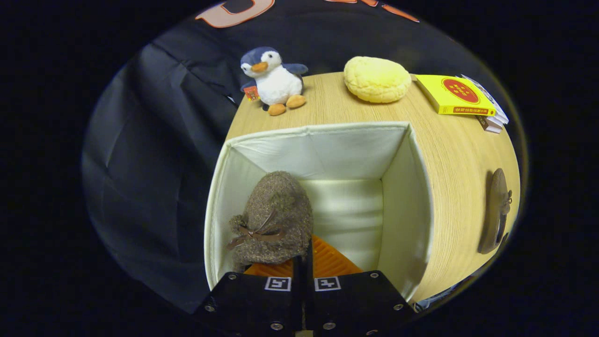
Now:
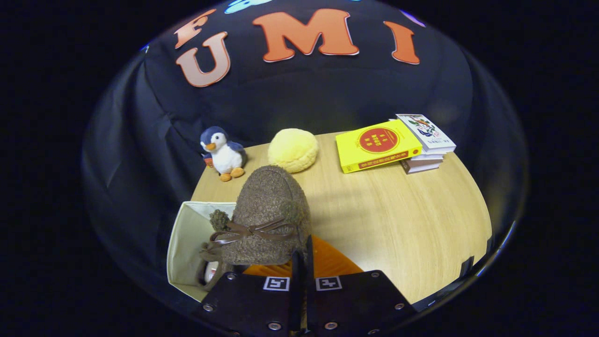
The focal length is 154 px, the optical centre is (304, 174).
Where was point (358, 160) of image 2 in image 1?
[451, 103]
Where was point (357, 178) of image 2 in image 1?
[450, 121]
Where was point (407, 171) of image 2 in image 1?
[485, 128]
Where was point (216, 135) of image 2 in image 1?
[268, 54]
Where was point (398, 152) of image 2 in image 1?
[482, 108]
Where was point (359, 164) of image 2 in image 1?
[454, 108]
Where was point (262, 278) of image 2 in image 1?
on the gripper
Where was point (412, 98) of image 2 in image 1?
out of view
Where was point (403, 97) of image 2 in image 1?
out of view
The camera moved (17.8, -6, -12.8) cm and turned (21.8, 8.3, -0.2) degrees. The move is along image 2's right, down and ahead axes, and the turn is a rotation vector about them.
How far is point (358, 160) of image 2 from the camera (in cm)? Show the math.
Match in image 1: (451, 103)
Lens distortion: too large to triangulate
Depth ≈ 43.6 cm
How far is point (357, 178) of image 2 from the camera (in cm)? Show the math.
Match in image 1: (450, 121)
Lens distortion: too large to triangulate
Depth ≈ 44.6 cm
